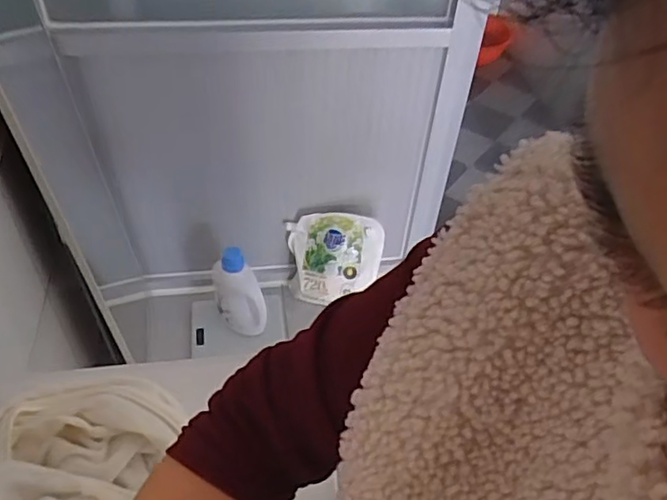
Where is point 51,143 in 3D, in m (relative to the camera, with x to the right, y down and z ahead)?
(-0.688, -0.260, 1.474)

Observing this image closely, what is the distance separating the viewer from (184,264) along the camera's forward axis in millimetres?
1871

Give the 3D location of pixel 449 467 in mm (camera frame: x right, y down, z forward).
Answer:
(51, 96, 266)

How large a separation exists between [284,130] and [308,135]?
2.72 inches

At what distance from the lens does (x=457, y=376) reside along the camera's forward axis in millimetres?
254

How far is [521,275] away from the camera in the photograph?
244mm

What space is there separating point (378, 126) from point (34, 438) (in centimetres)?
127.3

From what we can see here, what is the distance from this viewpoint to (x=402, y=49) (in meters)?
1.43

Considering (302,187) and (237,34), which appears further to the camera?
(302,187)

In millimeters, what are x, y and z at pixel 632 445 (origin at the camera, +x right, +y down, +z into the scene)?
(84, 55, 170)

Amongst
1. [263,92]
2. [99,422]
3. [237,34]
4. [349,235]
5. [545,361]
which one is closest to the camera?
[545,361]

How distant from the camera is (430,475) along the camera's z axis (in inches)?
10.54

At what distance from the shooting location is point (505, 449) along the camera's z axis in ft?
0.85

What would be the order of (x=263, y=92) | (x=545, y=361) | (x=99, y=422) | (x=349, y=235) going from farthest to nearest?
(x=349, y=235) > (x=263, y=92) > (x=99, y=422) > (x=545, y=361)

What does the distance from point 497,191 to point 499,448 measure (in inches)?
4.39

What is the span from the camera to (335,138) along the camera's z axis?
65.61 inches

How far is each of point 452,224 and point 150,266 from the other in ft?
5.54

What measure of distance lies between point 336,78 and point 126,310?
0.98 m

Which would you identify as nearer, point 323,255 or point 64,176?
point 64,176

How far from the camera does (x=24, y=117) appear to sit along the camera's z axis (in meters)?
1.40

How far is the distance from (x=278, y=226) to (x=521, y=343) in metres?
1.62

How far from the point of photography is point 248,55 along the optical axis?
1402 millimetres

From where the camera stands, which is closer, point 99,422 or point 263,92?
point 99,422
